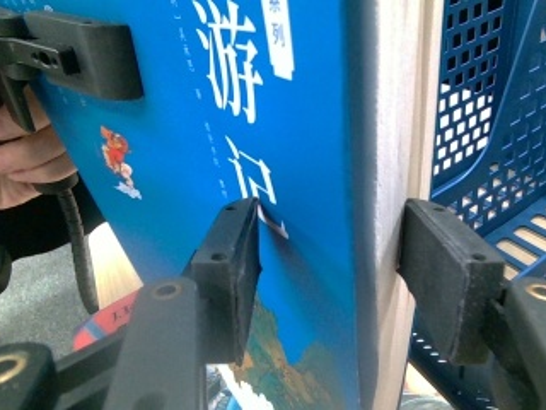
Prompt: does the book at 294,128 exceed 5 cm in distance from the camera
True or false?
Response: True

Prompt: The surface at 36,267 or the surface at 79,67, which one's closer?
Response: The surface at 79,67

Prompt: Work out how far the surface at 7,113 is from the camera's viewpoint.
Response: ~18.6 cm

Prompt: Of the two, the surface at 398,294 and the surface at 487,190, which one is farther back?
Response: The surface at 487,190

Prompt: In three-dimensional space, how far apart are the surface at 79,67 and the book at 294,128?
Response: ~9.0 cm

